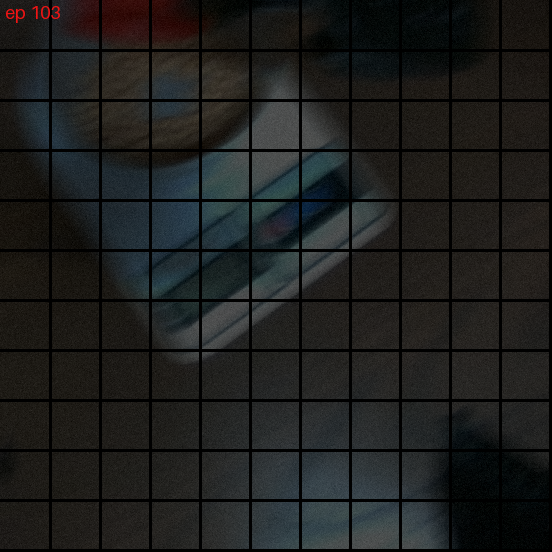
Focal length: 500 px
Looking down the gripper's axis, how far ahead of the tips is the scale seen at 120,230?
Roughly 0.203 meters.

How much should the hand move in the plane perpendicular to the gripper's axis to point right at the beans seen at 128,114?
Left 0.054 meters, up 0.031 meters.

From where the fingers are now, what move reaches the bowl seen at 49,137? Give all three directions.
Left 0.089 meters, up 0.025 meters, forward 0.186 meters.

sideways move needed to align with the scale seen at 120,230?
Left 0.061 meters.

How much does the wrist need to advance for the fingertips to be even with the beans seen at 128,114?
Roughly 0.220 meters.

